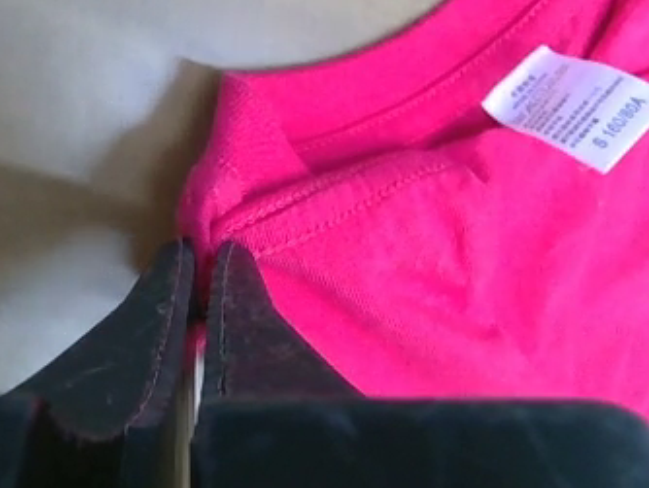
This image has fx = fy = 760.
- the spot at (x=370, y=370) vs the spot at (x=6, y=339) nearer: The spot at (x=6, y=339).
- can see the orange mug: No.
- the spot at (x=199, y=125) depth from viewpoint: 16cm.
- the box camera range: Not found.
- white neck label in view: Yes.
